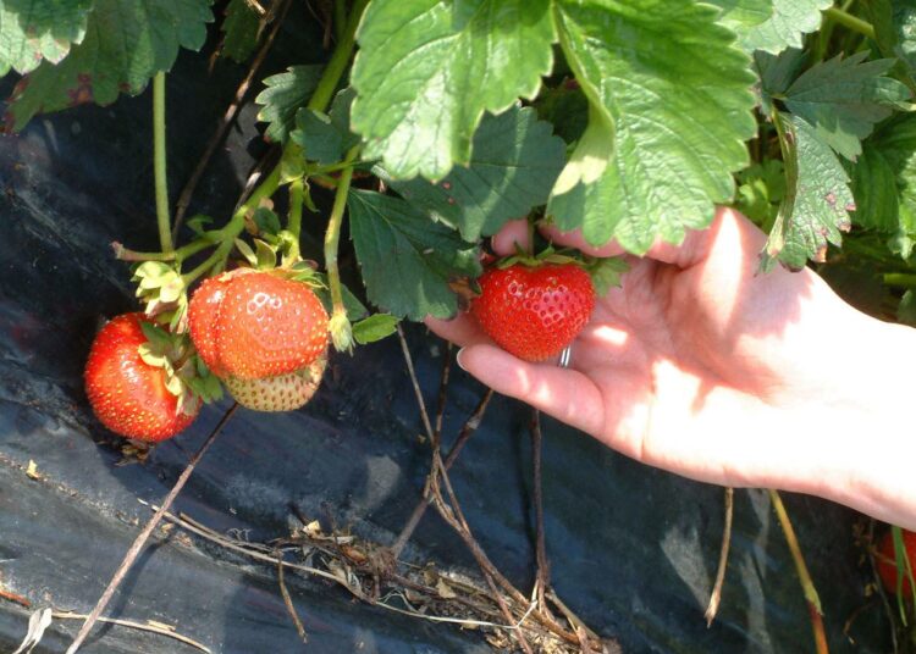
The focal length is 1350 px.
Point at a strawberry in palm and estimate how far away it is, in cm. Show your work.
Pixel: (534, 306)
Edges: (473, 314), (594, 299)
Apparent span = sqrt((594 - 473)**2 + (314 - 299)**2) = 122 px
Physical span ~ 3.9 cm
Distance = focal length * physical span / apparent span = 1350 * 3.9 / 122 = 43.2 cm
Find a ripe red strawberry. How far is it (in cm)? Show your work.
Pixel: (257, 325)
Edges: (188, 319), (326, 331)
Apparent span = sqrt((326 - 188)**2 + (331 - 319)**2) = 139 px
Physical span ~ 4.0 cm
Distance = focal length * physical span / apparent span = 1350 * 4.0 / 139 = 38.8 cm
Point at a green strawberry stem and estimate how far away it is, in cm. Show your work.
Pixel: (332, 255)
Edges: (337, 348), (354, 145)
Apparent span = sqrt((354 - 337)**2 + (348 - 145)**2) = 204 px
Physical span ~ 6.1 cm
Distance = focal length * physical span / apparent span = 1350 * 6.1 / 204 = 40.4 cm
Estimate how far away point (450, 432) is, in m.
0.521
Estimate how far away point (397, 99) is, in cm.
34.5
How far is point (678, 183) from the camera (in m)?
0.363
